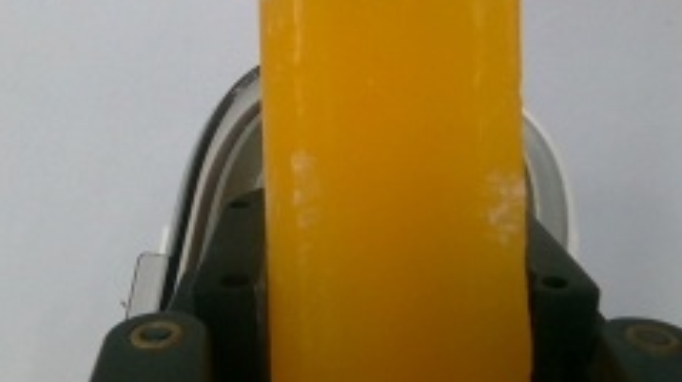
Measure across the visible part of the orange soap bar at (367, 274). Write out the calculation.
Actual size ≈ 3.2 cm
Edges: (270, 277), (524, 270)
Apparent size = √((524 - 270)² + (277 - 270)²) = 254 px
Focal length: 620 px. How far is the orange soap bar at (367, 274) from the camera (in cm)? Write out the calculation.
Depth = focal length · actual size / apparent size = 620 · 3.2 / 254 = 7.8 cm
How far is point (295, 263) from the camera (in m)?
0.078
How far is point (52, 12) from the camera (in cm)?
20.4
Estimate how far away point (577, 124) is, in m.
0.183
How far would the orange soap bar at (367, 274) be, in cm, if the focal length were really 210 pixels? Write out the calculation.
Depth = focal length · actual size / apparent size = 210 · 3.2 / 254 = 2.6 cm
